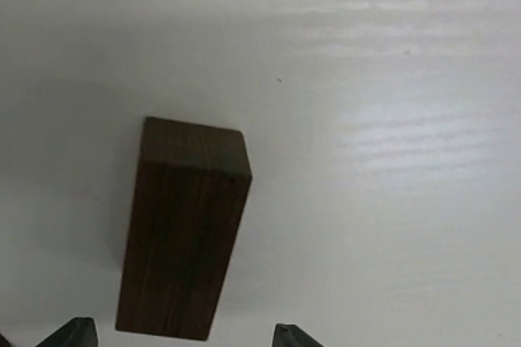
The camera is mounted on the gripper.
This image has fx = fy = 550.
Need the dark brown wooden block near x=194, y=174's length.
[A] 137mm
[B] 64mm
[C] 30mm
B
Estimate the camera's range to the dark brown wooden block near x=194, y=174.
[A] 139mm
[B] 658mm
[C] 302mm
A
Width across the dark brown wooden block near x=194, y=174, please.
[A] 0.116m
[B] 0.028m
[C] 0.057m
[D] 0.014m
B
